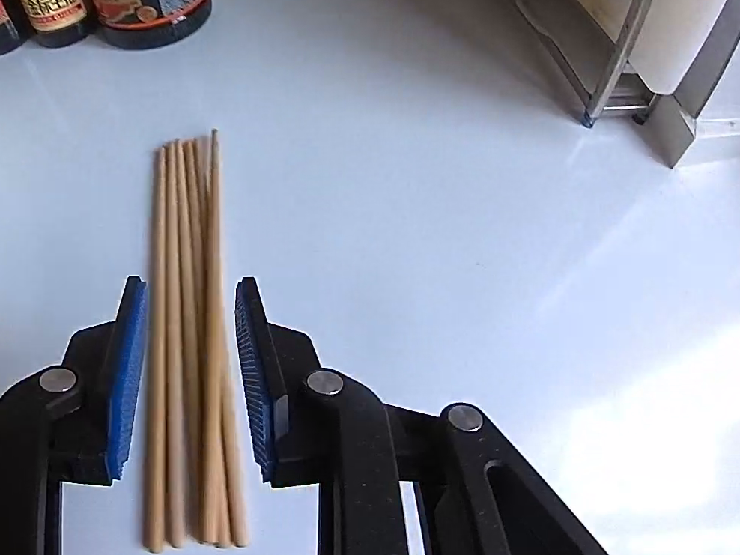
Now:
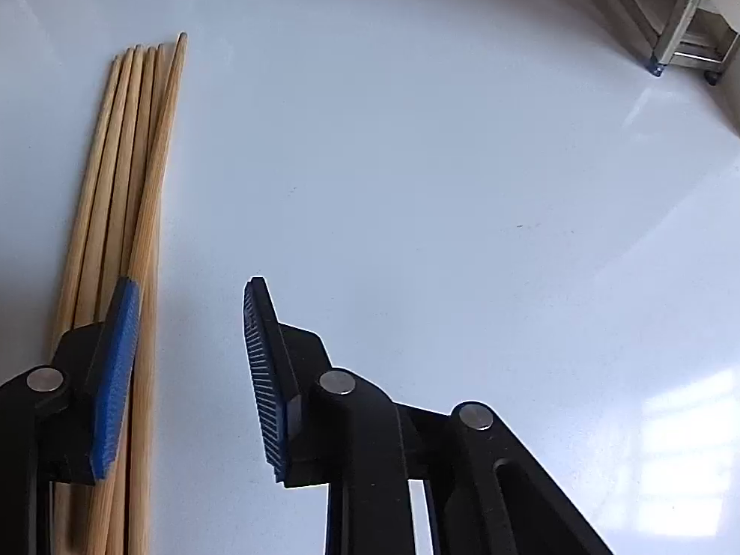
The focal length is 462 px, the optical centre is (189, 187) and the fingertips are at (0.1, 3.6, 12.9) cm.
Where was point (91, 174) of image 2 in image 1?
[159, 253]
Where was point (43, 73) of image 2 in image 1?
[91, 163]
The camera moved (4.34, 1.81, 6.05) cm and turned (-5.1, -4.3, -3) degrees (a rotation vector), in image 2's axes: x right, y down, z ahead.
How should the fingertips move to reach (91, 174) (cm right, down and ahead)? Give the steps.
Match in image 1: (159, 253)
Lens distortion: small
Without the rotation = (159, 253) rotated by (5.1, 4.3, 3) degrees = (192, 211)
Disparity in x = 192 - 91 = 101 px
Pixels from centre = 192 - 189 = 3 px
Depth = (focal length × move right - pixels from centre × move ahead) / disparity = (462 × 4.34 - 3 × 6.05) / 101 = (2005.08 - 18.15) / 101 = 1986.93 / 101 = 19.7 cm
Right of the camera = (x - centre x) × depth / focal length = (91 - 189) × 19.7 / 462 = -4.2 cm
Down from the camera = (y - centre y) × depth / focal length = (174 - 187) × 19.7 / 462 = -0.6 cm
From the fingertips = (right, down, depth) - fingertips = (-4.2, -0.6, 19.7) - (0.1, 3.6, 12.9) = (-4.3, -4.2, 6.8) cm
Would closing now pinch that exact spot? no
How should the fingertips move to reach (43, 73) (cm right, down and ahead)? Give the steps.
Match in image 1: (91, 163)
Lens distortion: too large to triangulate
Estimated depth ≈ 25.2 cm
Right of the camera ≈ -8.5 cm
Down from the camera ≈ -6.6 cm
From the fingertips = (right, down, depth) - fingertips = (-8.5, -6.6, 25.2) - (0.1, 3.6, 12.9) = (-8.6, -10.2, 12.3) cm
Would closing now pinch that exact spot? no
